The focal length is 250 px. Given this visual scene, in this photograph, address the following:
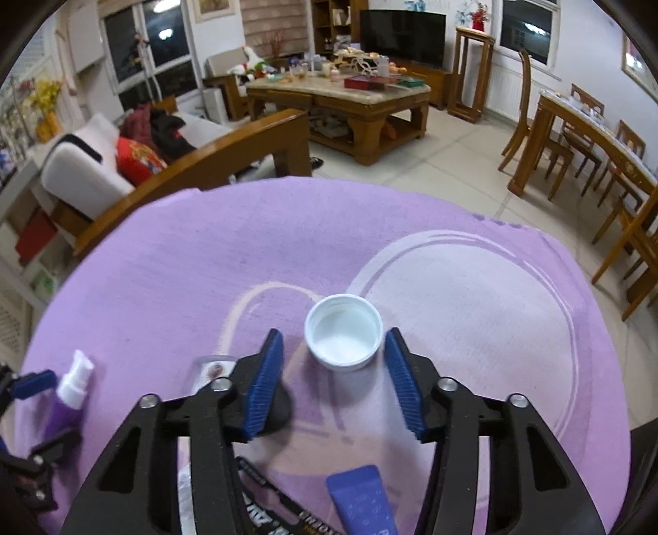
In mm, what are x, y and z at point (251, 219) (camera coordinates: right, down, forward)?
(-59, -43, 184)

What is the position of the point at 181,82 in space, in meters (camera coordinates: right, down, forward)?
(-1.941, -2.540, 2.164)

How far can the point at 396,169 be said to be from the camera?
1577 millimetres

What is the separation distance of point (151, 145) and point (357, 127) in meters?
1.198

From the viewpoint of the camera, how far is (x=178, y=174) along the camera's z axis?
1.867ft

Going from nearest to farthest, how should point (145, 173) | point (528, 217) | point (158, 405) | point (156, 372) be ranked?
point (158, 405), point (156, 372), point (145, 173), point (528, 217)

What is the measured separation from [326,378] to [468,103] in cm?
356.9

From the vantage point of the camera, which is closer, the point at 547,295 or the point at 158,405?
the point at 158,405

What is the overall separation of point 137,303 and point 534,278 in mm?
289

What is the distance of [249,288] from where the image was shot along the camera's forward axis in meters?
0.152

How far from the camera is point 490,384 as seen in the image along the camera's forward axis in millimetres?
107

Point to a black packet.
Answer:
(263, 489)

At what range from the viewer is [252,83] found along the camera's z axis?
1815mm

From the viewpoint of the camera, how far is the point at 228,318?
0.458 ft

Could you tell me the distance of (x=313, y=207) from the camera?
187 mm

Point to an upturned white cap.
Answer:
[343, 336]

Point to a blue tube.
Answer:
(362, 502)

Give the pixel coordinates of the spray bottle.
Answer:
(69, 395)

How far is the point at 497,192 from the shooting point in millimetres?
1463

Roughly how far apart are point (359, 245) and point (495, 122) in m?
3.644

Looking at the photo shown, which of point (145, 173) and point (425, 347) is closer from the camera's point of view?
point (425, 347)
